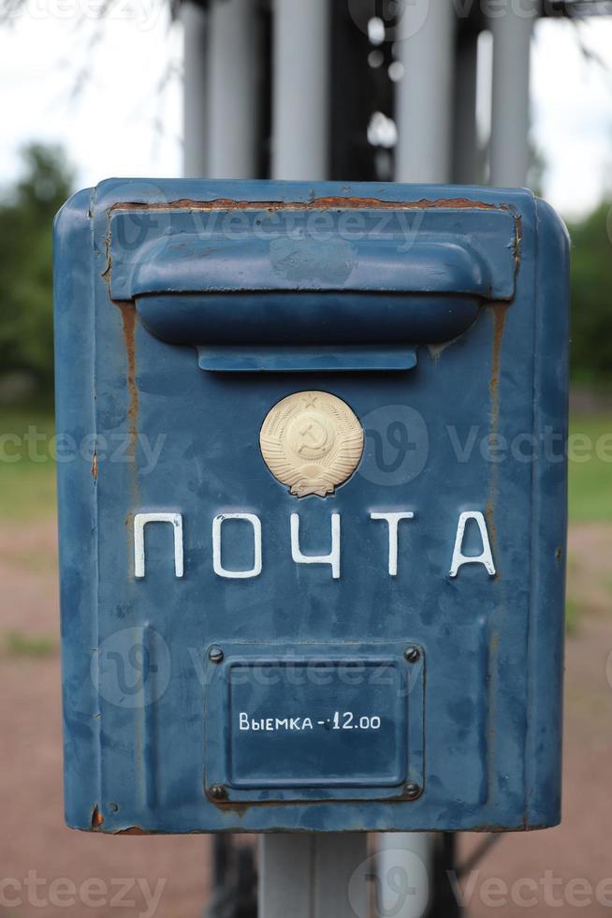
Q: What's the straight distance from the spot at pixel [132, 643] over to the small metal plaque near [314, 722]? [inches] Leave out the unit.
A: 5.6
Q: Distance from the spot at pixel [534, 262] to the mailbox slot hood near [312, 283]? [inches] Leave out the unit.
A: 6.4
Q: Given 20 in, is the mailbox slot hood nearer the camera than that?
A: no
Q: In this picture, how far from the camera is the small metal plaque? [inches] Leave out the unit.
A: 39.2
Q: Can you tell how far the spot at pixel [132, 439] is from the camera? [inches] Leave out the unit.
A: 39.0
